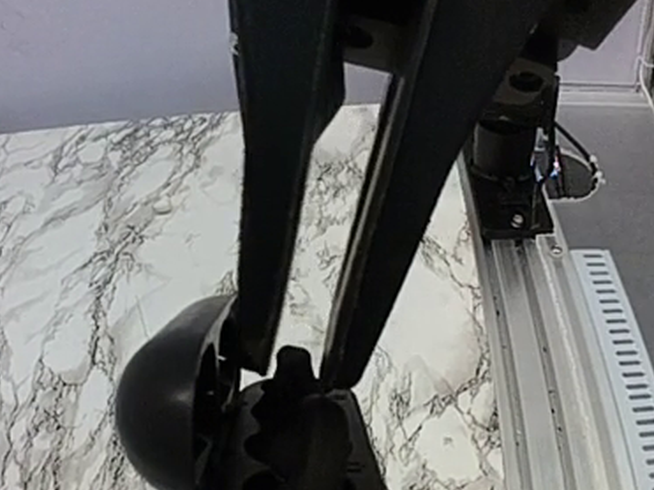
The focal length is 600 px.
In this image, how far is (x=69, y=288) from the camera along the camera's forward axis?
1.699 ft

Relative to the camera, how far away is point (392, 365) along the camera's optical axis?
1.392 ft

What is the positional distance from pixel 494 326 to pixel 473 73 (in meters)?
0.400

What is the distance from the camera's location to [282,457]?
0.079 meters

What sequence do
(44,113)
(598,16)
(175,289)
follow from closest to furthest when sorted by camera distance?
(598,16)
(175,289)
(44,113)

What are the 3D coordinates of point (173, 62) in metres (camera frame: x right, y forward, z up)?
(-0.209, 0.769, 0.249)

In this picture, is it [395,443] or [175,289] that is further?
[175,289]

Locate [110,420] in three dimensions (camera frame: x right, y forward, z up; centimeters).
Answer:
(-15.7, 40.4, -13.0)

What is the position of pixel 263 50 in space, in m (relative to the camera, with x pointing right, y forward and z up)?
(-0.008, 0.072, 0.025)

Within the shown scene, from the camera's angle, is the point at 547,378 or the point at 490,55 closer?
the point at 490,55

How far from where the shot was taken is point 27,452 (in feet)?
1.256

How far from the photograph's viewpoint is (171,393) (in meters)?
0.070

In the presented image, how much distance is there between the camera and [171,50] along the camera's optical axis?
0.756 meters

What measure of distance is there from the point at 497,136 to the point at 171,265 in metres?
0.327

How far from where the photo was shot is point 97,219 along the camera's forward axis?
0.595 metres

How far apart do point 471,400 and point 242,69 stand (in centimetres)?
36.4

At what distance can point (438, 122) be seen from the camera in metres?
0.074

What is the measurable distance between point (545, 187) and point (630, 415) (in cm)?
27.1

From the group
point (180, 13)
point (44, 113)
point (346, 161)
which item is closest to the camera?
point (346, 161)

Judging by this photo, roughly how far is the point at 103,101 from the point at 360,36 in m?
0.786

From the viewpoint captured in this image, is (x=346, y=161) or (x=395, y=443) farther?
(x=346, y=161)

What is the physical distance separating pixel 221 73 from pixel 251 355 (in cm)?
74.8

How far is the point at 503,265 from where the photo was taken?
1.632 feet
